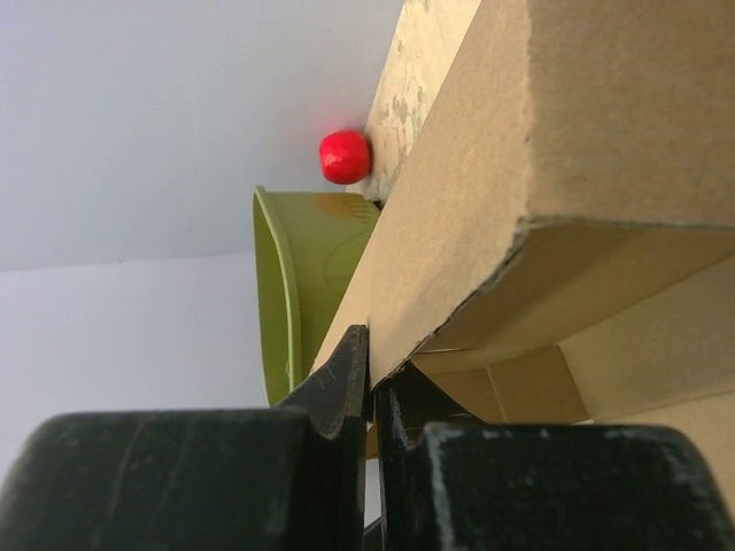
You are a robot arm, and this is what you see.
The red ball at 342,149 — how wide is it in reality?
That'd be about 2.7 inches.
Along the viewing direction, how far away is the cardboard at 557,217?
The cardboard at 557,217 sits about 1.9 inches away.
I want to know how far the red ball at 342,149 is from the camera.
Roughly 24.2 inches.
